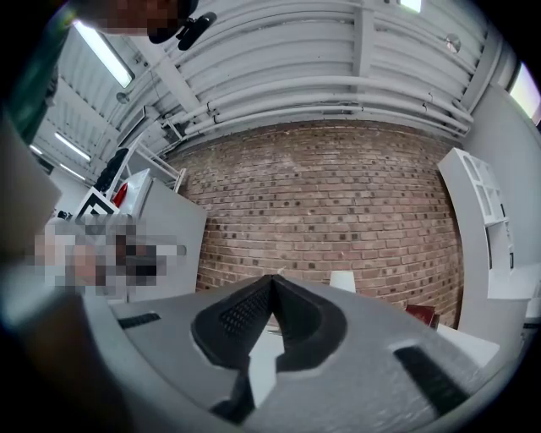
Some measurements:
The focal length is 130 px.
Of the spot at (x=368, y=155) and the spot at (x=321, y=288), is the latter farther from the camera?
no
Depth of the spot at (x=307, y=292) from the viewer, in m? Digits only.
0.076
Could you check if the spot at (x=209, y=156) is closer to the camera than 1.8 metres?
yes
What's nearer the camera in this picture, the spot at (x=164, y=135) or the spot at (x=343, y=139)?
spot at (x=343, y=139)
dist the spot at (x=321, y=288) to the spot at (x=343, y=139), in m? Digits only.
1.327
